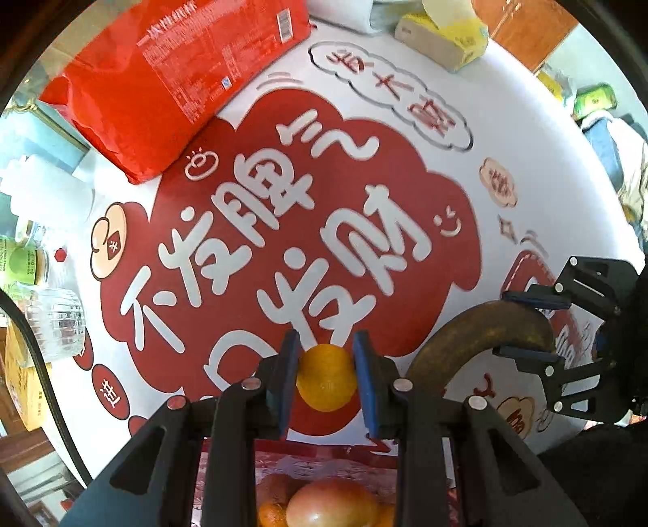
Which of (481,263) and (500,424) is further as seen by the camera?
(481,263)

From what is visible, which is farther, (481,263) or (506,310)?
(481,263)

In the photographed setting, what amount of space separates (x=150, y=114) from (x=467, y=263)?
292 millimetres

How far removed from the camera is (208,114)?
0.18 metres

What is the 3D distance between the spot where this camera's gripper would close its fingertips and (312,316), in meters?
0.05

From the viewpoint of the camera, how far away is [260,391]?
76mm

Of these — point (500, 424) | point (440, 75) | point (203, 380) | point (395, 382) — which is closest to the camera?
point (500, 424)

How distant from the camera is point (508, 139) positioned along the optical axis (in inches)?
8.34

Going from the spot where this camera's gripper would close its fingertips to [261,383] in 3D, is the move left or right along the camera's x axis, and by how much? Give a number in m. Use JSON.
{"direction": "left", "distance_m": 0.021}

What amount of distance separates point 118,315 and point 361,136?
11.09 inches

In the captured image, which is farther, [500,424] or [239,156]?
[239,156]

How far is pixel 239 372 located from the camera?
0.18m

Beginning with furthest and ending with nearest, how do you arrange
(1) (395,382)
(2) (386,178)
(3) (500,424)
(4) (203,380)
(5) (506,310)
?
(2) (386,178) > (4) (203,380) > (5) (506,310) > (1) (395,382) > (3) (500,424)

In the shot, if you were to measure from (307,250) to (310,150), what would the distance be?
8.9 centimetres

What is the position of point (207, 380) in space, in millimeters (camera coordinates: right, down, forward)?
(-93, 85, 174)

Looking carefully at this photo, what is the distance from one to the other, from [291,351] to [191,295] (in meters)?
0.12

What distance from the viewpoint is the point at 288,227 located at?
7.44 inches

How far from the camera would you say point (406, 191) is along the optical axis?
0.20 meters

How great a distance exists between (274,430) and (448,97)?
34.1 centimetres

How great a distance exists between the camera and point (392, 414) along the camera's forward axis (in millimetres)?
69

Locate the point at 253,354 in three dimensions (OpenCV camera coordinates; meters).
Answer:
(-0.052, 0.060, 0.179)

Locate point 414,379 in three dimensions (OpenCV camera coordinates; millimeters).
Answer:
(61, 70, 149)

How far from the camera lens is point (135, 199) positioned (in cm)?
18.6

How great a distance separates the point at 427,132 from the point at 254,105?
0.17m

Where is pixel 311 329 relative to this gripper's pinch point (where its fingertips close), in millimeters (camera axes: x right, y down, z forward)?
(-8, 6, 52)

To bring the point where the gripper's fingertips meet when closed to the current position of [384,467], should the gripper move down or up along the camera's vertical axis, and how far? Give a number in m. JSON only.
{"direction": "down", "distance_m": 0.074}

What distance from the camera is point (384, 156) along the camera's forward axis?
199 mm
